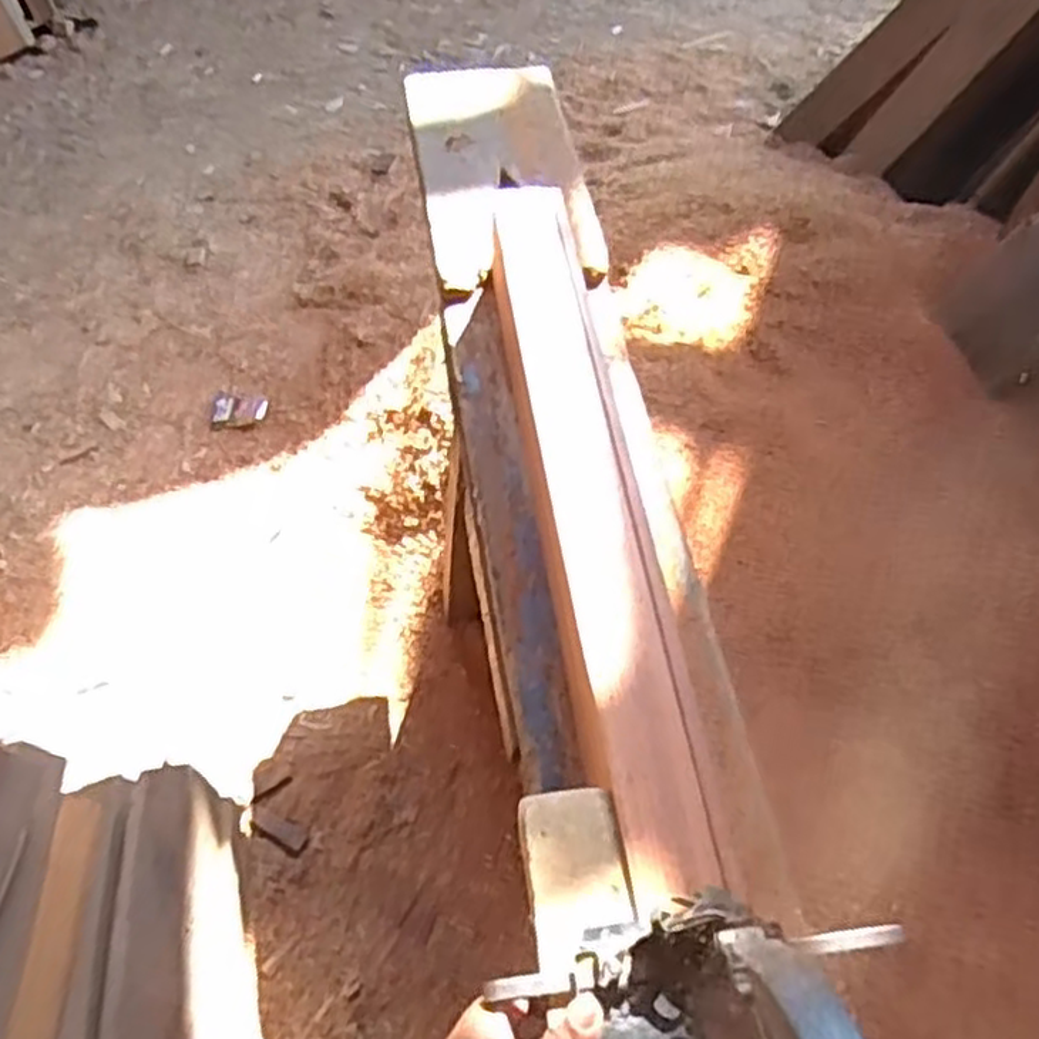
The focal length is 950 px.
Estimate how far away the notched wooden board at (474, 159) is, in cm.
112.8
